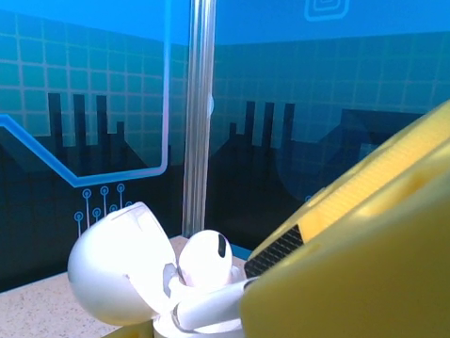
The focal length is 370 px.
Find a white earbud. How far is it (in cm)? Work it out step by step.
Position in the image: (206, 256)
Edges: (179, 259), (232, 259)
Apparent span = 232 - 179 = 53 px
Physical span ≈ 1.3 cm
Distance = focal length · physical span / apparent span = 370 · 1.3 / 53 = 9.1 cm
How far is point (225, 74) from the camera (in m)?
0.75
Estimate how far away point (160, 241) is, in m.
0.08
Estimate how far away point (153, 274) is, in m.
0.07
